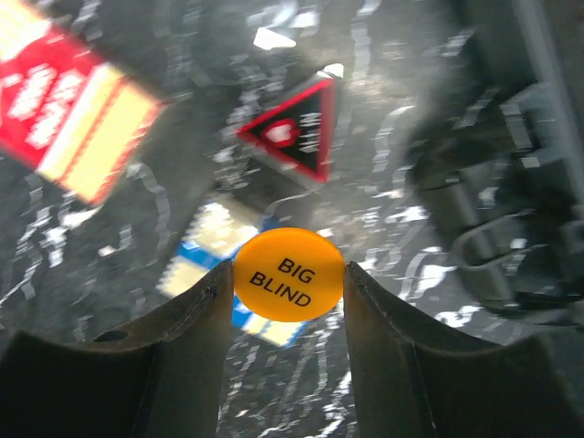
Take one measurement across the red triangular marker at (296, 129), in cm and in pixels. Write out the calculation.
Actual span ≈ 5.1 cm
Endpoints: (279, 159), (328, 75)
Apparent span = √((328 − 279)² + (159 − 75)²) = 97 px
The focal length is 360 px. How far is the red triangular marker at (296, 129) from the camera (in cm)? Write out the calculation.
Depth = focal length × actual span ÷ apparent span = 360 × 5.1 ÷ 97 = 18.9 cm
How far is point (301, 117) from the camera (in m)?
0.19
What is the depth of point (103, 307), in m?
0.24
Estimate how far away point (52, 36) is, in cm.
15.9
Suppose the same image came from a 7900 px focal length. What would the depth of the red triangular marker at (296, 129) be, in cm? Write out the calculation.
Depth = focal length × actual span ÷ apparent span = 7900 × 5.1 ÷ 97 = 415.4 cm
